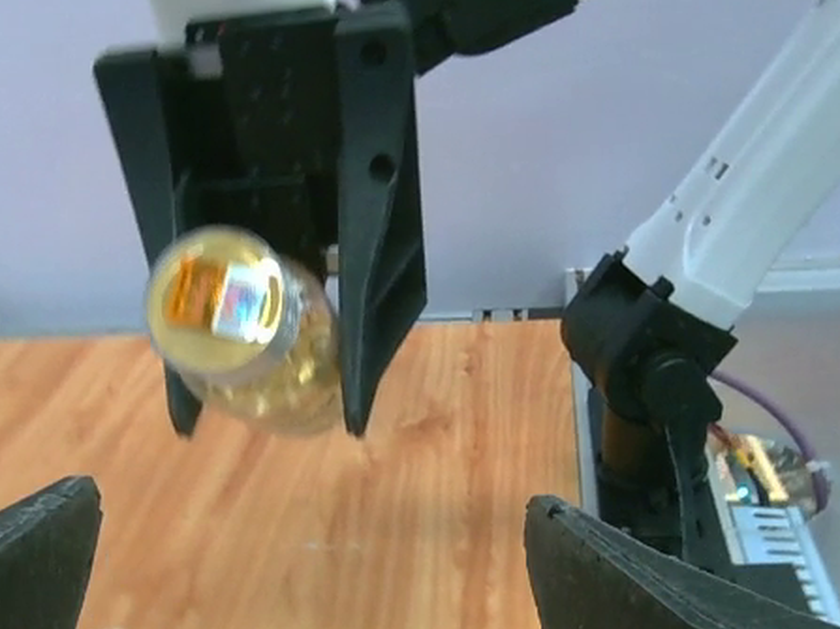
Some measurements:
To grasp the bottle at 239,320, the jaws have to slide left.
Along the tool axis, the bottle at 239,320 sits beyond the tool tip by 5.5 centimeters.
